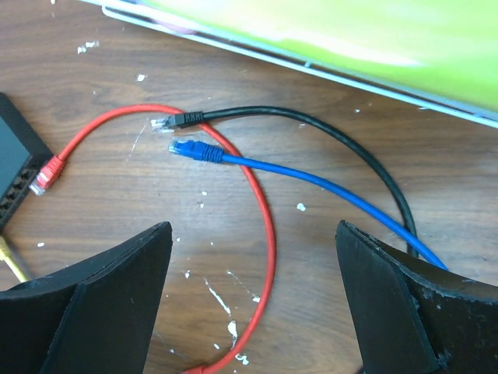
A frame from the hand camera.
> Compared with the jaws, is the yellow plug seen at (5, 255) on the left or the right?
Left
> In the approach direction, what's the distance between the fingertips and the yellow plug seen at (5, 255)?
About 6.9 centimetres
